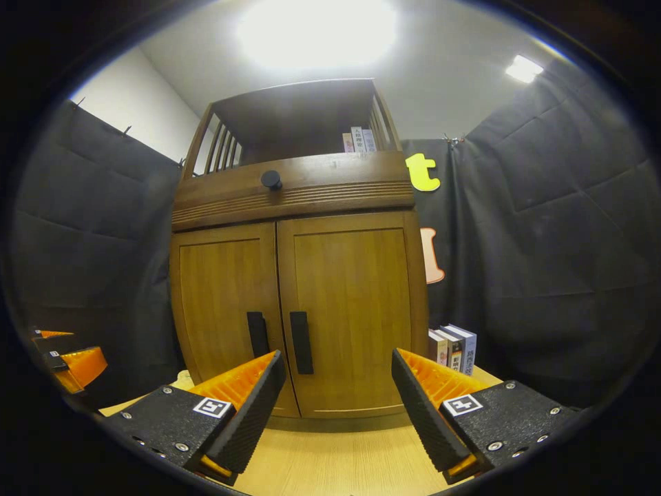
distance from camera to the surface at column 247, row 305?
40.9 cm, roughly.
For this image, determine the depth of the surface at column 206, row 175.
About 47.2 cm.
Seen from the camera, which is farther off, the surface at column 516, row 219 or the surface at column 322, row 288?
The surface at column 516, row 219 sits farther back.
Compute the depth of the surface at column 327, row 413 in camera coordinates.
Somewhere near 37.6 cm.
Depth reading at the surface at column 317, row 194?
Approximately 43.6 cm.
Is it more than 90 cm from the camera to the surface at column 322, row 268?
no
What is the true 3D distance from the surface at column 317, row 194 to the surface at column 322, row 268?
Somewhere around 16.8 cm.
